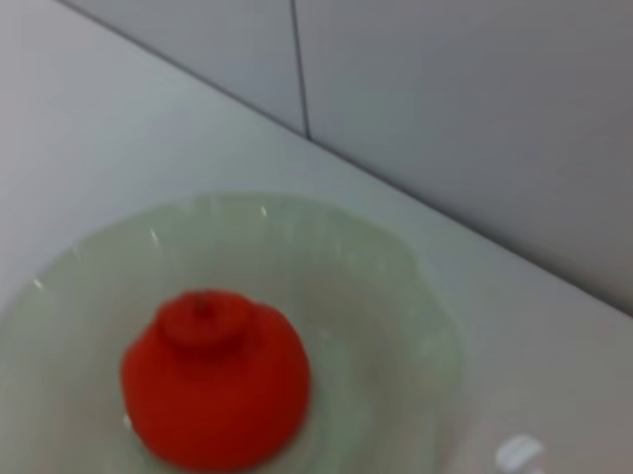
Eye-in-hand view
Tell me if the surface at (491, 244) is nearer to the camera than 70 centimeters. yes
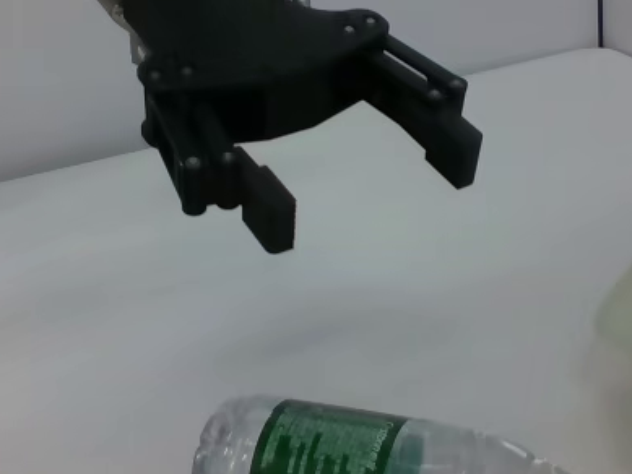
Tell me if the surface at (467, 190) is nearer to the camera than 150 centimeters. yes
